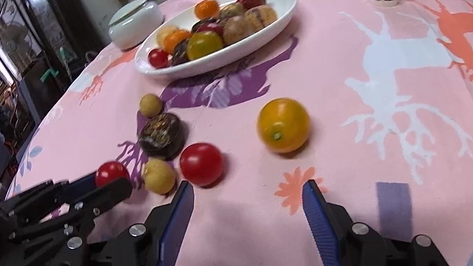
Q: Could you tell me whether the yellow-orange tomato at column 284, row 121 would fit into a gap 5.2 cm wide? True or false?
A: True
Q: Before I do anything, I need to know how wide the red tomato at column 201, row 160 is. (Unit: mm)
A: Roughly 32 mm.
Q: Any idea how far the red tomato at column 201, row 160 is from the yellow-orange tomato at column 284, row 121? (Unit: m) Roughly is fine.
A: I'd say 0.06 m.
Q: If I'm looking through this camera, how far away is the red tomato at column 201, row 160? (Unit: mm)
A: Somewhere near 154 mm.
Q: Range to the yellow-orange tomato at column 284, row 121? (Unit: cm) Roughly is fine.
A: About 14 cm.
